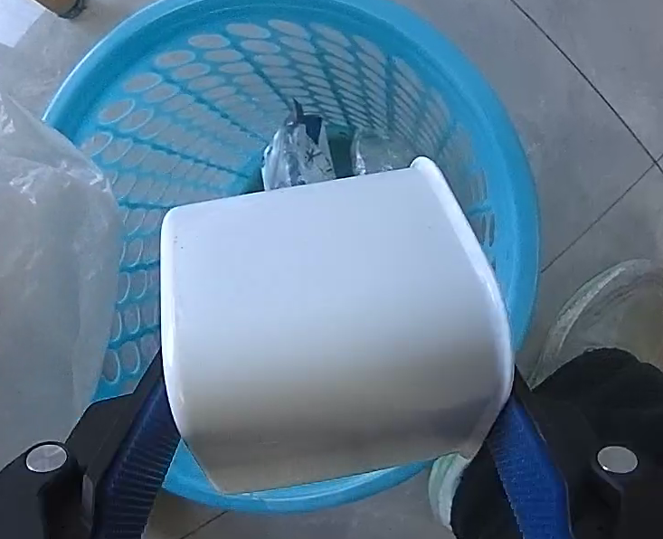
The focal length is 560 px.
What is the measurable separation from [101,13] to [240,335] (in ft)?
1.84

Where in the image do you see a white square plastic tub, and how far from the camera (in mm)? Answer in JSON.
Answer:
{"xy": [326, 322], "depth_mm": 91}

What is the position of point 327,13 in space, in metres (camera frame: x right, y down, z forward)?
(-0.002, -0.121, 0.244)

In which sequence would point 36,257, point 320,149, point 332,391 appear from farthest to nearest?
point 320,149 → point 36,257 → point 332,391

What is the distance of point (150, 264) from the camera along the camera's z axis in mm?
377

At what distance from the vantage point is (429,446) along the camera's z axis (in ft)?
0.33

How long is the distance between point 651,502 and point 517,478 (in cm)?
2.8

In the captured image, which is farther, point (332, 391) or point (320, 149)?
point (320, 149)

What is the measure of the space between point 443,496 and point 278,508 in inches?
9.31

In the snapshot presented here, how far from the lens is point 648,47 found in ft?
1.39

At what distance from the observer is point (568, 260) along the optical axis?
454mm

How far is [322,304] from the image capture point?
0.306 ft

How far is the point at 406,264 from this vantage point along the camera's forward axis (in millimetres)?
97

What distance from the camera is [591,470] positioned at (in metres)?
0.07

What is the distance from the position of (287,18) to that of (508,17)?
11.03 inches

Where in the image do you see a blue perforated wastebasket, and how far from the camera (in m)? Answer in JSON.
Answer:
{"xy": [480, 148], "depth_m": 0.239}

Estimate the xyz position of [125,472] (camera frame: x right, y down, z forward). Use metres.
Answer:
(-0.032, 0.032, 0.078)

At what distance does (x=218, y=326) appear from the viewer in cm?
9.2
